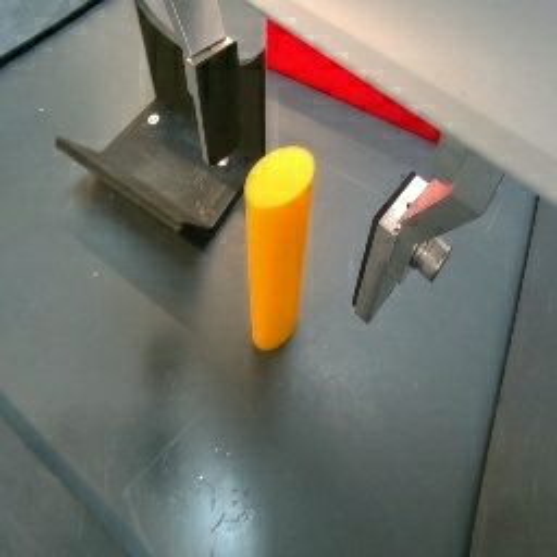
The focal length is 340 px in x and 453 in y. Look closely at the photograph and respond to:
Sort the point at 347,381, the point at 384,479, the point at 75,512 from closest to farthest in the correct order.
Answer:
the point at 75,512, the point at 384,479, the point at 347,381

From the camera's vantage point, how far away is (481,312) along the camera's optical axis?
0.773 feet

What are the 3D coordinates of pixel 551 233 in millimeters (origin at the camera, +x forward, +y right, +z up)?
(247, 205, 24)

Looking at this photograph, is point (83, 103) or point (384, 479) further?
point (83, 103)

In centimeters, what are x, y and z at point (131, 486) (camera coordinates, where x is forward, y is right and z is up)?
(18.6, -7.8, -8.6)

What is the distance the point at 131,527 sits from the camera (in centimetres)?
17.7

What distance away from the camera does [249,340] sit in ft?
0.735

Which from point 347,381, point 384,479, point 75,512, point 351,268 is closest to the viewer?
point 75,512

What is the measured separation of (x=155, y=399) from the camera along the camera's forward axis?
0.677ft

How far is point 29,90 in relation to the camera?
0.336 metres

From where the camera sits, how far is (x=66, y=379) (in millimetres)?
211

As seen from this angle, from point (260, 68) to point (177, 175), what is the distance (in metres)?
0.092

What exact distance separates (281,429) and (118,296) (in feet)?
0.433

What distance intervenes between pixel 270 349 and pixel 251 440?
0.044 m

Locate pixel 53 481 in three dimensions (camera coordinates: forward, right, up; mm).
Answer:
(175, -114, -79)

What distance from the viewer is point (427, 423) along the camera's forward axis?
0.665ft

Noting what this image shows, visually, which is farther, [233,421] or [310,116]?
[310,116]

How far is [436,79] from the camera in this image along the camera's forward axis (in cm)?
6.5

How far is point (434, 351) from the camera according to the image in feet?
0.731

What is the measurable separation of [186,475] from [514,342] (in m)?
0.212

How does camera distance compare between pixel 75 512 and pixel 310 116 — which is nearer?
pixel 75 512

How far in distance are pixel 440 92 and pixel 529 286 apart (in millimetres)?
225

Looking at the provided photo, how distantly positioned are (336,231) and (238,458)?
14.4 cm
